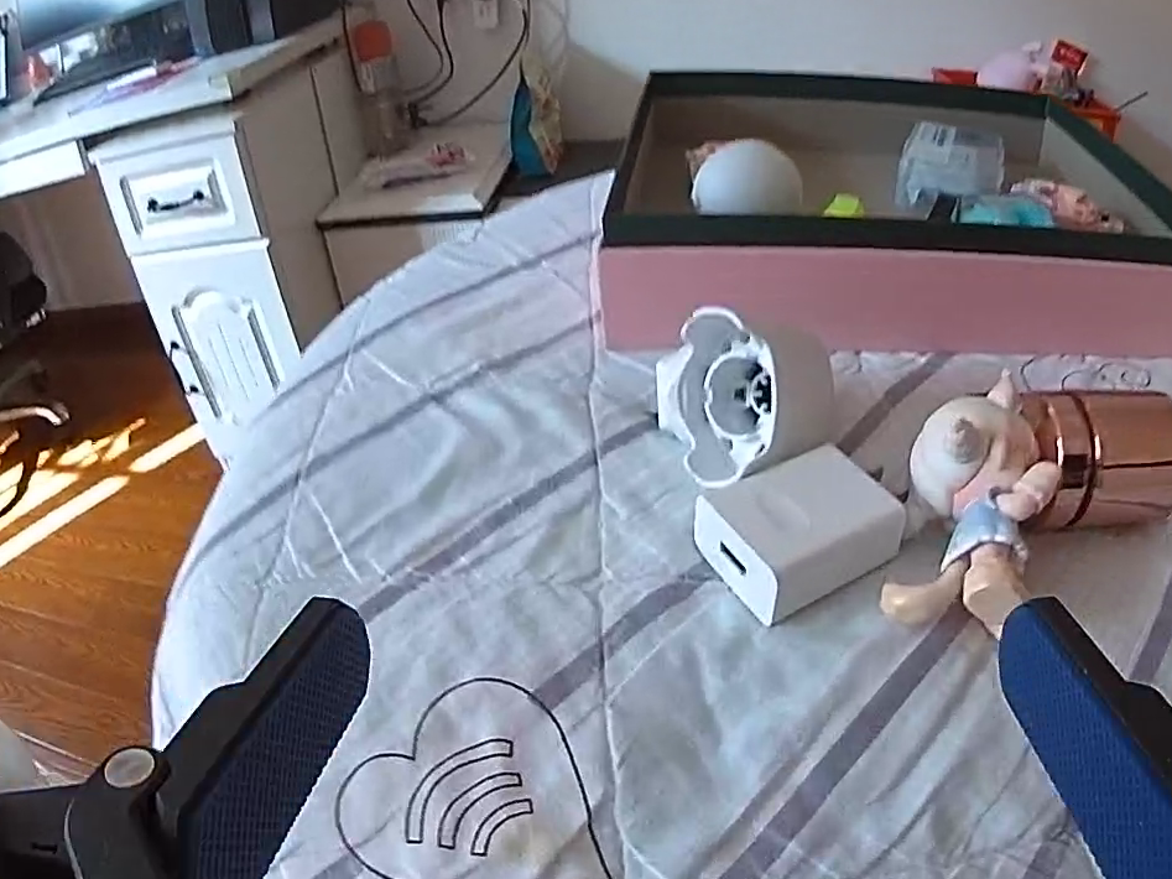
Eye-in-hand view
**For a person facing the camera, which one is on their right, the white charger or the rose-gold cylinder located at [1118, 448]?**
The white charger.

**To swap the places of the white charger and the rose-gold cylinder located at [1118, 448], which way in the image must the white charger move, right or left?**
Right.

